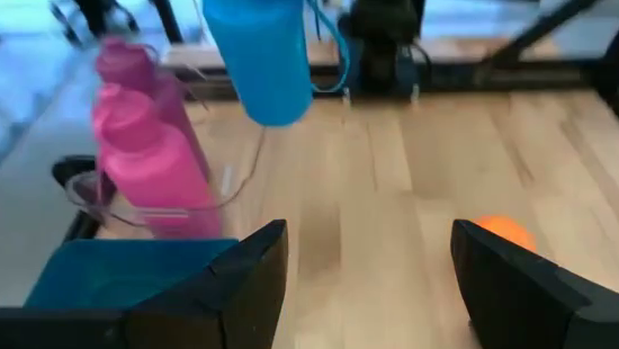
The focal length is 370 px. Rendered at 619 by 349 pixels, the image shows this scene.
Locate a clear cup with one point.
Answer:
(92,186)

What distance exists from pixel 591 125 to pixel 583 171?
104 mm

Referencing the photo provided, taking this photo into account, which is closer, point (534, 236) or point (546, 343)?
point (546, 343)

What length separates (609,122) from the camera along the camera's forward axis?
51.5 cm

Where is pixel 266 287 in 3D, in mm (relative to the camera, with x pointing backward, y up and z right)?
(-83, -26, -10)

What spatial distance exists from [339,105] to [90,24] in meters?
2.566

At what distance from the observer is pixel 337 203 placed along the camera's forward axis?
0.451 m

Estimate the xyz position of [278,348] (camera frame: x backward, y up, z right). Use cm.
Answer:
(-34.6, -16.4, -2.9)

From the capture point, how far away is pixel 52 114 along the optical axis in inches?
78.59

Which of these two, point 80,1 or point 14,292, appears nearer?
point 14,292

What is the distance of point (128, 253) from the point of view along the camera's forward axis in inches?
14.43

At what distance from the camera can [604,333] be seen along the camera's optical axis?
4.9 cm

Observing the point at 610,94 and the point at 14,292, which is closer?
the point at 610,94

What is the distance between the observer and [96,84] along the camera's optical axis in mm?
2160

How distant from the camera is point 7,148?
1835 mm

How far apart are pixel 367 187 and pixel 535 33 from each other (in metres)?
0.336

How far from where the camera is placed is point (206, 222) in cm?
38.0

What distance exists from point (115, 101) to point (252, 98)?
0.107 metres
